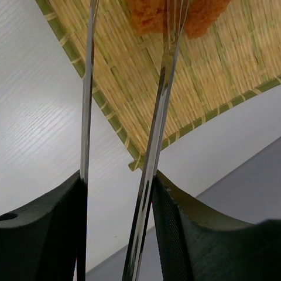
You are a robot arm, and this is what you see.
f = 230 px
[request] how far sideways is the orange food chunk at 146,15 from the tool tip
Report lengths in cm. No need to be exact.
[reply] Probably 2 cm to the right.
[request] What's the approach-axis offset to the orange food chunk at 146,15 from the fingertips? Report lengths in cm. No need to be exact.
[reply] The orange food chunk at 146,15 is 11 cm ahead.
